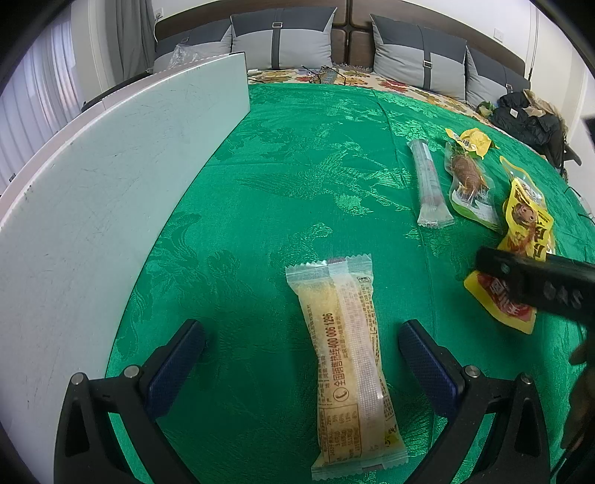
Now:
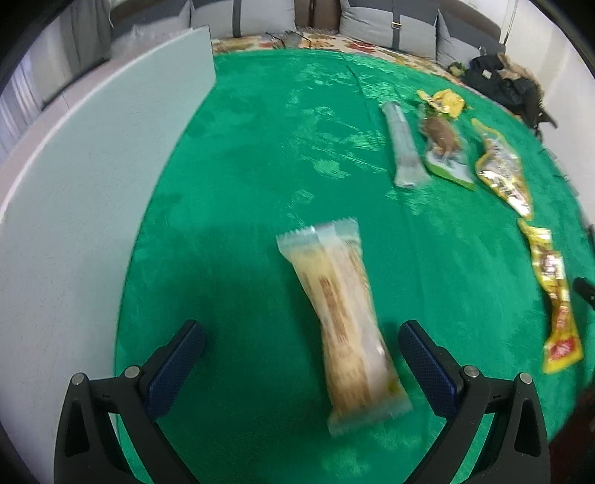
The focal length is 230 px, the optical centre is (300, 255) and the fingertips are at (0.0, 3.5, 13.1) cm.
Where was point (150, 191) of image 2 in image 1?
[171, 206]
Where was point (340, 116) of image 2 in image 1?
[367, 152]
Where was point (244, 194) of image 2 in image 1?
[261, 222]
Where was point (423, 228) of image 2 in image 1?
[441, 270]
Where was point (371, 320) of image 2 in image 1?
[373, 362]
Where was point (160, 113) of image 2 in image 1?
[190, 133]
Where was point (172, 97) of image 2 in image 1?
[203, 119]
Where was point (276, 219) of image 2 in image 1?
[289, 249]
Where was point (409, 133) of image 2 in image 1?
[434, 171]
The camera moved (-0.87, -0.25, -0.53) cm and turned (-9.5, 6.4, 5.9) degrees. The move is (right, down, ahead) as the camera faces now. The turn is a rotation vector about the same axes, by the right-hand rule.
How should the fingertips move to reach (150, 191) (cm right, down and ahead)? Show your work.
Match in image 1: (171, 206)
Lens distortion: too large to triangulate
Depth ~ 15.0 cm
Right of the camera ~ -12.1 cm
Down from the camera ~ -5.1 cm
Offset = (right, down, depth) - fingertips = (-12.1, -5.1, 15.0) - (0.0, 3.5, 13.1) = (-12.1, -8.6, 1.9) cm
Would the fingertips close on that exact spot? no
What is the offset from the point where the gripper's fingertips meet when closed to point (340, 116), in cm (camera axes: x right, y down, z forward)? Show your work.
Match in image 1: (367, 152)
Lens distortion: too large to triangulate
Depth ~ 21.2 cm
Right of the camera ~ 4.3 cm
Down from the camera ~ -14.9 cm
Offset = (right, down, depth) - fingertips = (4.3, -14.9, 21.2) - (0.0, 3.5, 13.1) = (4.3, -18.4, 8.1) cm
Would the fingertips close on that exact spot? no
